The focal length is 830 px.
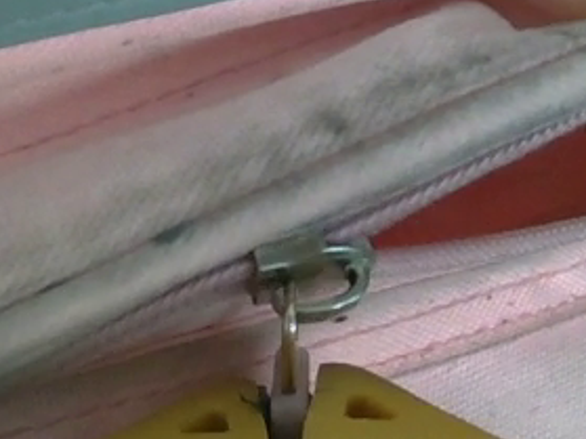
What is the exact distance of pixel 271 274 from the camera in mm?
91

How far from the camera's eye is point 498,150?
0.308 ft

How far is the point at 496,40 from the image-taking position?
95 millimetres

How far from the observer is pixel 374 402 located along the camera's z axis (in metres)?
0.08

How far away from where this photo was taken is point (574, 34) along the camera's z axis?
90 mm

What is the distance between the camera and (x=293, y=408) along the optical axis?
8.3 centimetres

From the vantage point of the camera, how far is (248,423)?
0.08 metres

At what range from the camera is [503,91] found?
90mm
